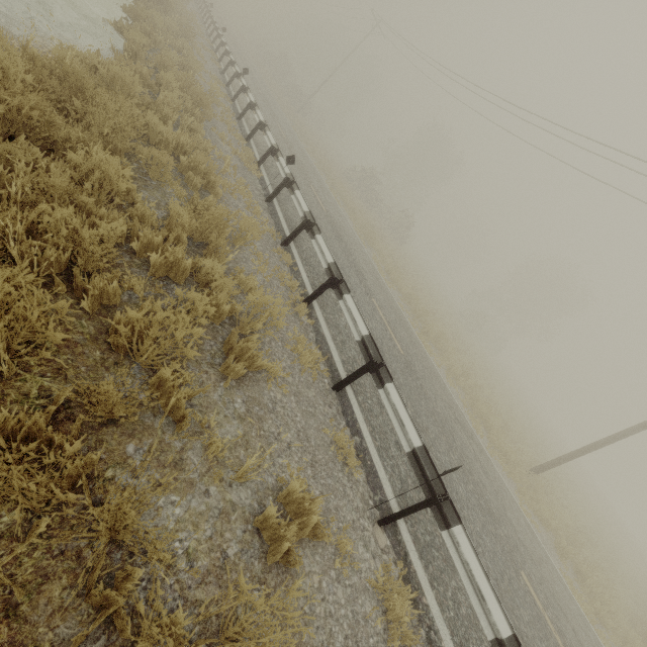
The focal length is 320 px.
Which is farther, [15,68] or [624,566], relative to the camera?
[624,566]

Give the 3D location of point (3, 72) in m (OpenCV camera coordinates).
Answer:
(-3.83, -3.00, 3.87)

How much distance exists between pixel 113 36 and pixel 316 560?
42.6ft

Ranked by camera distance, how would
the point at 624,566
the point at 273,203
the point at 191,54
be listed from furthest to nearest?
1. the point at 624,566
2. the point at 191,54
3. the point at 273,203

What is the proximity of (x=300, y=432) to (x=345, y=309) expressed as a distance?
8.96 feet

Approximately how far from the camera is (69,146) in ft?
13.6

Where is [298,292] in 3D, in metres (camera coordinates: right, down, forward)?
(-0.50, -0.63, 6.59)

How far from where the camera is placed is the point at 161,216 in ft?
15.8

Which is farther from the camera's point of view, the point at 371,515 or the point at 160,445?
the point at 371,515

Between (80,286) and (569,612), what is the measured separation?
35.5 ft

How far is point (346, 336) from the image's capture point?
22.8ft

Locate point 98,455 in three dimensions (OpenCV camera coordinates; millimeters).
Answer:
(-1509, 885, 2170)

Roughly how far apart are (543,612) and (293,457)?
5987mm

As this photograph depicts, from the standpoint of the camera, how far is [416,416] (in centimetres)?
703

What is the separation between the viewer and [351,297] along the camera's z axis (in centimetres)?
628

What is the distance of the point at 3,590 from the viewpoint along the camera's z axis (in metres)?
1.77

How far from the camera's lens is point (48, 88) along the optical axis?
4.20 metres

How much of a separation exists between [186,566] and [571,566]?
13508 millimetres

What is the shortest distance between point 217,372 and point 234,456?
98 cm

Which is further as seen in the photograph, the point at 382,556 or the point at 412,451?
the point at 412,451

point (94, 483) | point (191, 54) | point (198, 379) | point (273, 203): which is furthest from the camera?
point (191, 54)
